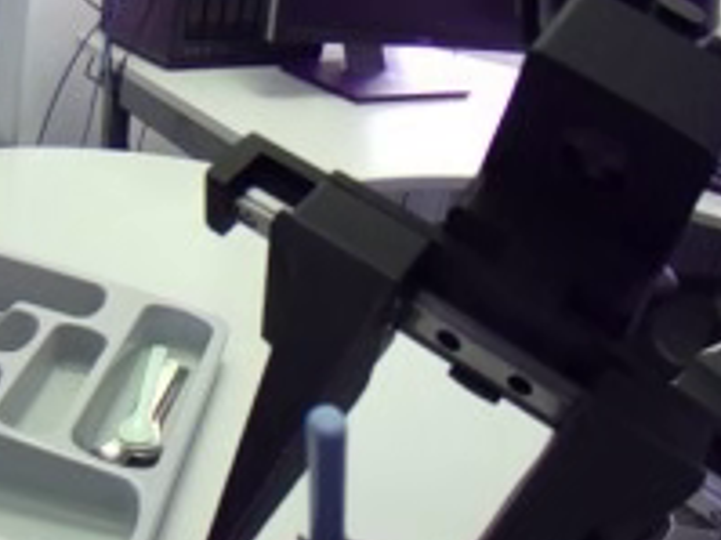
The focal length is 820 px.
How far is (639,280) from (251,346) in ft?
1.71

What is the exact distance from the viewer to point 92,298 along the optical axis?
61.5 cm

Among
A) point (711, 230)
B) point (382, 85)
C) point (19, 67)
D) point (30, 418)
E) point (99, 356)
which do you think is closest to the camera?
point (30, 418)

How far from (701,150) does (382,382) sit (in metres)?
0.53

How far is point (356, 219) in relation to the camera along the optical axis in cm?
18.6

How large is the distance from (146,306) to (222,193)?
17.05 inches

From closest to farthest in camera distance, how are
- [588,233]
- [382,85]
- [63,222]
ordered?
1. [588,233]
2. [63,222]
3. [382,85]

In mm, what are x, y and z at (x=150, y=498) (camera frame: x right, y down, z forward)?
(-119, 128, 442)

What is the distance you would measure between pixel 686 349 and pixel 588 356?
3.293 feet

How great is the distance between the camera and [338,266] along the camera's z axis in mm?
178

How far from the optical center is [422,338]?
0.20 meters

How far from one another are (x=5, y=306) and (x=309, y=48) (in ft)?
3.52

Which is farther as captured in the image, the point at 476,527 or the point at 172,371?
the point at 172,371

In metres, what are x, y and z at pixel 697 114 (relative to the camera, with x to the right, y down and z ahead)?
(0.063, -0.030, 0.144)

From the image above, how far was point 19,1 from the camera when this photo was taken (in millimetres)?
896

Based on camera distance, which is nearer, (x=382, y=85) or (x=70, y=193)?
(x=70, y=193)

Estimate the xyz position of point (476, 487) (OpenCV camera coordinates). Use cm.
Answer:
(8.4, 15.4, 56.7)

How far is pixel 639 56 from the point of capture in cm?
15.1

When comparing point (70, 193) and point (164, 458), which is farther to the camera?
point (70, 193)

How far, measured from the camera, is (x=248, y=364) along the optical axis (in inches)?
25.32

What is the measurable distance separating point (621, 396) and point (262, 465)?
82 mm

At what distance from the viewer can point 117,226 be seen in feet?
2.65

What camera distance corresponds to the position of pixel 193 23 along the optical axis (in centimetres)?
135.3
